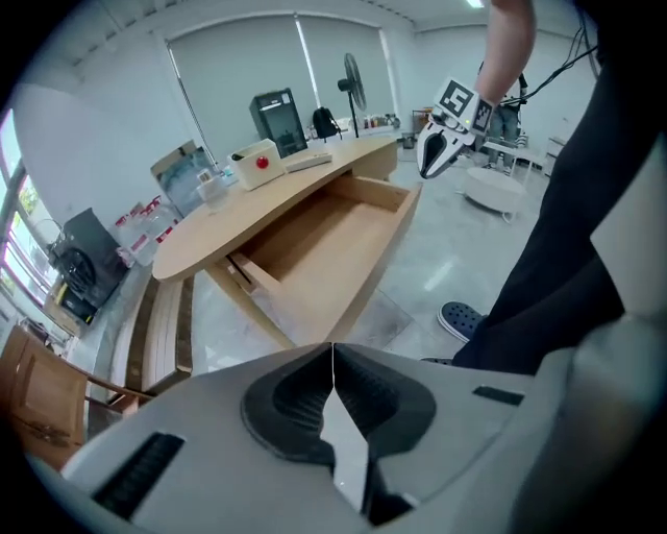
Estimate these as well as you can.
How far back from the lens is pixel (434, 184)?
About 116.3cm

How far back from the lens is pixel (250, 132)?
About 159.1cm

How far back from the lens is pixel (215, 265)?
About 23.8cm

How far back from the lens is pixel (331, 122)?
About 196.3cm

